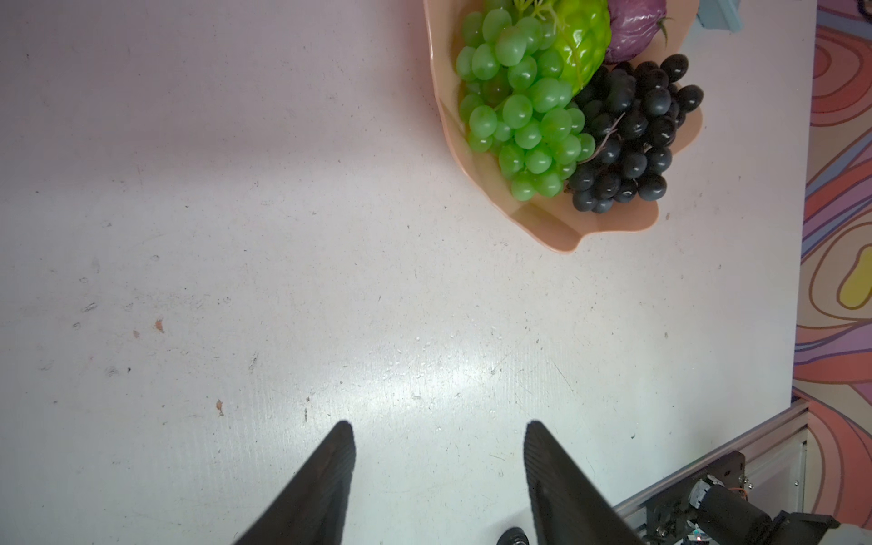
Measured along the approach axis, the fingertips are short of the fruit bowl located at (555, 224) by 16.7 centimetres.
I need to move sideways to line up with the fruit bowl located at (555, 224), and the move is 9.6 centimetres right.
